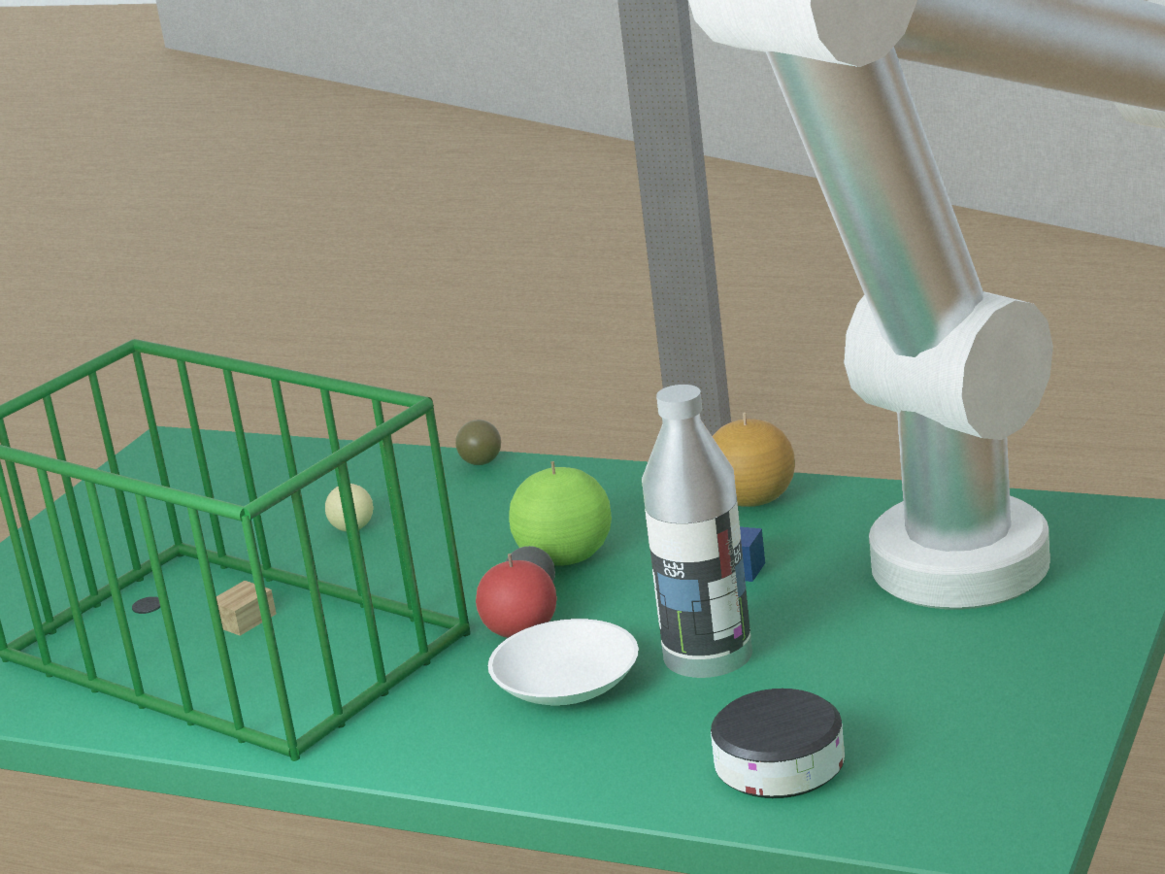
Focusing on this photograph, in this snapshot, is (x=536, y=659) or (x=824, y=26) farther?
(x=536, y=659)

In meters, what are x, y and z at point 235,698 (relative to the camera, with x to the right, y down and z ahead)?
(-0.242, 0.183, 1.548)

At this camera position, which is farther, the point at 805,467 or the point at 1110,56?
the point at 805,467

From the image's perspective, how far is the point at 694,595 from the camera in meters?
1.540

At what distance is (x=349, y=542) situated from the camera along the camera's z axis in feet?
5.579

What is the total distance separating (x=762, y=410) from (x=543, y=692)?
84.79 inches

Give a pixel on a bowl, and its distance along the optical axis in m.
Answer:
(563, 660), 1.604 m

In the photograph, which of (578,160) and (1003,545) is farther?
(578,160)

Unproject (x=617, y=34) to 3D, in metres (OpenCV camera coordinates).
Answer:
(0.081, -0.916, 5.051)

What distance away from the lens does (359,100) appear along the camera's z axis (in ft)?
18.911

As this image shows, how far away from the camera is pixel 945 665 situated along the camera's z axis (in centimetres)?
154.2

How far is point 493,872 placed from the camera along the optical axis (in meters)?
2.589

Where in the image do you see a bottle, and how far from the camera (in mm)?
(695,543), 1523 mm

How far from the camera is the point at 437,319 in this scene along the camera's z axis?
4.248 m

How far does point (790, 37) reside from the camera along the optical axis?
1.369 m

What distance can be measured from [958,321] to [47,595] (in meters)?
0.736

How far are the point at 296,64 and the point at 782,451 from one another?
4528mm

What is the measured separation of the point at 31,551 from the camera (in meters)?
1.716

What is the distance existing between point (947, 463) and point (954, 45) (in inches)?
11.92
